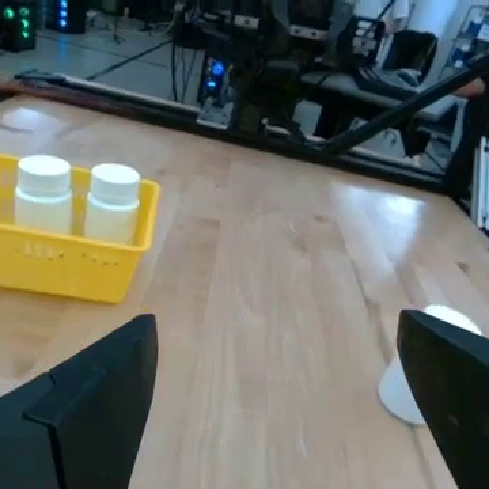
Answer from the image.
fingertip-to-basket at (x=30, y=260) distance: 220 millimetres
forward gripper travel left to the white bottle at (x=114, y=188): 220 millimetres
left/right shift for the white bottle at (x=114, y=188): left by 99 millimetres
